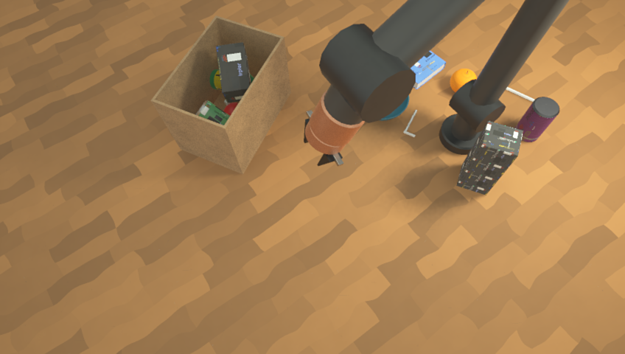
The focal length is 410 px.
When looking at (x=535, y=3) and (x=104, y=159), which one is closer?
(x=535, y=3)

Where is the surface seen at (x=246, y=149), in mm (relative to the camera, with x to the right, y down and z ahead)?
(-172, -72, 1075)

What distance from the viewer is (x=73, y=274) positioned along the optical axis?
1004 millimetres

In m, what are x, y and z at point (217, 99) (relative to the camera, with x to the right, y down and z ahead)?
(-0.282, -0.229, 1.229)

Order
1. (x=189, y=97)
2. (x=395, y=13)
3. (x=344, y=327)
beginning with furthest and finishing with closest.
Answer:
(x=189, y=97) > (x=344, y=327) > (x=395, y=13)

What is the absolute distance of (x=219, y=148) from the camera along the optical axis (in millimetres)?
1032

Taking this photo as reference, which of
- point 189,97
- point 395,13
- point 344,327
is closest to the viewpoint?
point 395,13

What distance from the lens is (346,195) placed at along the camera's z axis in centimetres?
107.7

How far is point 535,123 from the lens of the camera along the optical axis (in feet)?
3.469

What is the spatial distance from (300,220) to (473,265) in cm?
43.1

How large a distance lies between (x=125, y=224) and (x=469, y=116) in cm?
89.9

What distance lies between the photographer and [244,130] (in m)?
1.019

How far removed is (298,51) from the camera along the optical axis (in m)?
1.311

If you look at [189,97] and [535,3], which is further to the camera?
[189,97]

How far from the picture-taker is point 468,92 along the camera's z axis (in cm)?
99.0

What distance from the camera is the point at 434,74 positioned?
1.248 m

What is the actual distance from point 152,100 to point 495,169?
31.94 inches

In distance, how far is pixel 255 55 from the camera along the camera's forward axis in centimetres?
114.6

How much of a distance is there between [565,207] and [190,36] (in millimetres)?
1210

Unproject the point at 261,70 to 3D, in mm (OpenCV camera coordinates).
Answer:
(-123, -256, 993)

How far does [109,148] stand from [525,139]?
1.153 metres

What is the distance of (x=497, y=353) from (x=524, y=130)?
57.0 centimetres

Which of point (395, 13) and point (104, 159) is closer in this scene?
point (395, 13)
